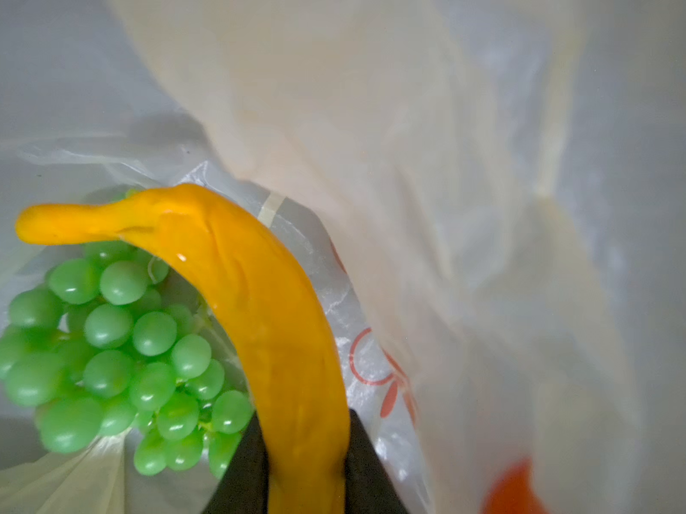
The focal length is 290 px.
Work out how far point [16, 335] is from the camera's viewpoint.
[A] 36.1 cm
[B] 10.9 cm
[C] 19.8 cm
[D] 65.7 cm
[B]
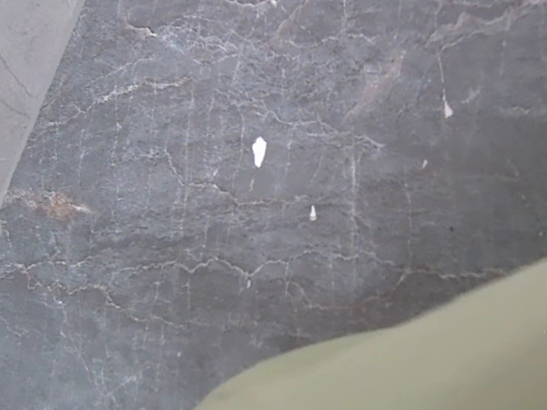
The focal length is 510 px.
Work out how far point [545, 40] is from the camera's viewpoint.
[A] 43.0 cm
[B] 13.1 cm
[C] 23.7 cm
[B]
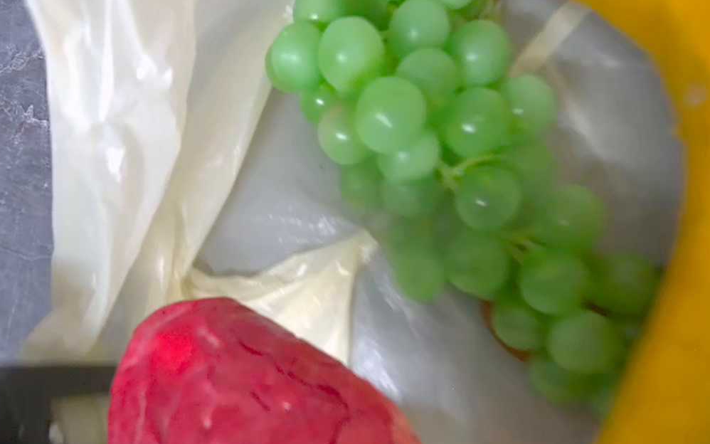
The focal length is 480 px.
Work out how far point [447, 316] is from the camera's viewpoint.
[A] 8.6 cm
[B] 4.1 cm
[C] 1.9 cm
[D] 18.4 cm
[D]
